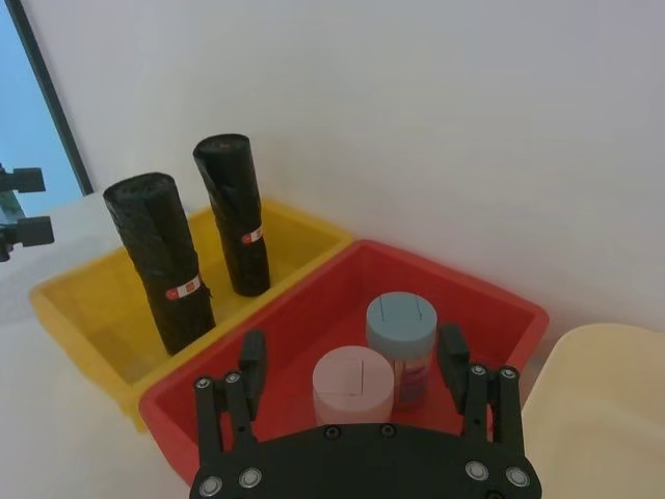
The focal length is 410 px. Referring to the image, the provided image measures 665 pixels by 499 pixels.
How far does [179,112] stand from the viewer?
516mm

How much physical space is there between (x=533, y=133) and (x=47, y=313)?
386 millimetres

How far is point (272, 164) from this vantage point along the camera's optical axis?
0.464m

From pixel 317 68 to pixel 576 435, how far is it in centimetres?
36.1

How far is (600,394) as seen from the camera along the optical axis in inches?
11.85

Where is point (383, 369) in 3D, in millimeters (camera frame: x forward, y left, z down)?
(248, -30, 73)

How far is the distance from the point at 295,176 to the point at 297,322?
6.94 inches

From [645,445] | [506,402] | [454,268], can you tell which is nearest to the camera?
[506,402]

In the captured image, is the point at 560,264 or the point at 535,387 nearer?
the point at 535,387

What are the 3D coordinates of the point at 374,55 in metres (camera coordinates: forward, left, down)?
(0.324, -0.032, -0.155)

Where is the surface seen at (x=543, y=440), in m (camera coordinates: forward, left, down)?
(0.289, -0.150, 0.136)

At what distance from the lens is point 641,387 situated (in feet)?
0.917

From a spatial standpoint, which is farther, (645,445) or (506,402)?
(645,445)

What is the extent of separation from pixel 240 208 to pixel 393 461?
0.302 meters

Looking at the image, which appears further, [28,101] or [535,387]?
[28,101]

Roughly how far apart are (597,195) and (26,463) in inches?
17.50

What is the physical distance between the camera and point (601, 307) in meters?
0.294

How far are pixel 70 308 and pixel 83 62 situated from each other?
42.8cm

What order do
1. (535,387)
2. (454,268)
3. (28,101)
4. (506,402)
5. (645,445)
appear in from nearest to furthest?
1. (506,402)
2. (535,387)
3. (645,445)
4. (454,268)
5. (28,101)

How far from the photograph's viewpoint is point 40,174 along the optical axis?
0.306m

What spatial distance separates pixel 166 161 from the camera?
23.14 inches

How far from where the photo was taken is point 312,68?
1.210 feet

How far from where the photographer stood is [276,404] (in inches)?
12.81
